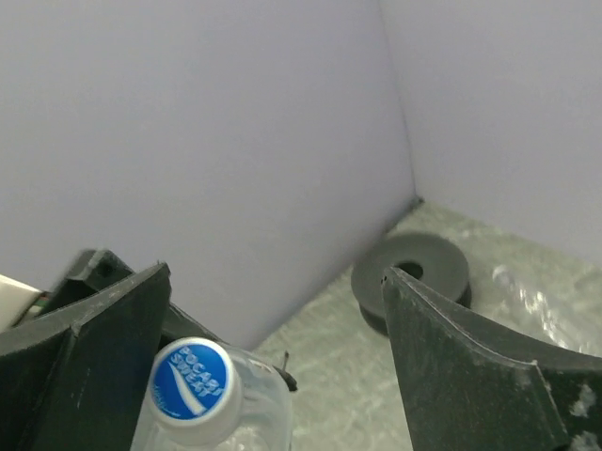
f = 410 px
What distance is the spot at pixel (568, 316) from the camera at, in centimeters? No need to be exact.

About 63 cm.

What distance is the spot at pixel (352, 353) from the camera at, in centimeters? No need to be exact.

About 71 cm.

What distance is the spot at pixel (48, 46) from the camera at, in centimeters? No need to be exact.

About 47 cm.

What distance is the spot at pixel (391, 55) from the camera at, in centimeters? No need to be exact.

About 76 cm.

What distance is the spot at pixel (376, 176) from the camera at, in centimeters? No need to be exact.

About 85 cm.

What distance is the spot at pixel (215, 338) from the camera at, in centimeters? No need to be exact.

About 21 cm.

